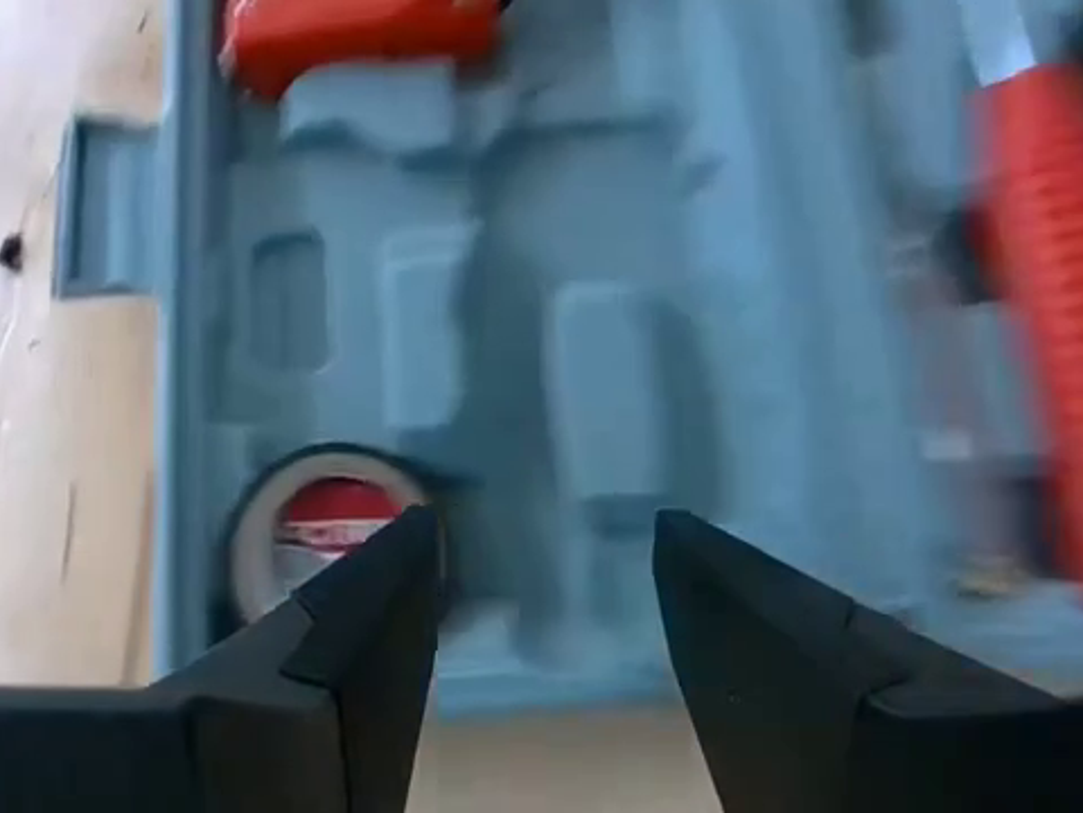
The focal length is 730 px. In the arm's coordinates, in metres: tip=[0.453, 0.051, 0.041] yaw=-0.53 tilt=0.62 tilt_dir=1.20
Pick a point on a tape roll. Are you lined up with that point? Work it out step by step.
Tape roll: pixel (328, 525)
Where the gripper would land if it went straight down: (553, 558)
Gap right in the image ~ -0.043 m
Gap up in the image ~ 0.006 m
Image right, in the arm's axes = (cos(yaw), sin(yaw)) = (cos(-0.53), sin(-0.53)) = (0.863, -0.506)
Image up, in the arm's axes = (-sin(yaw), cos(yaw)) = (0.506, 0.863)
Move = gap right * image right + gap up * image up = -0.043 * (0.863, -0.506) + 0.006 * (0.506, 0.863) = (-0.034, 0.027) m
Goal = tip + move = (0.453, 0.051) + (-0.034, 0.027) = (0.419, 0.078) m
Length of the move = sqrt((-0.034)**2 + 0.027**2) = 0.043 m
Lined up (within 0.02 m)? 0.043 >= 0.02, so no
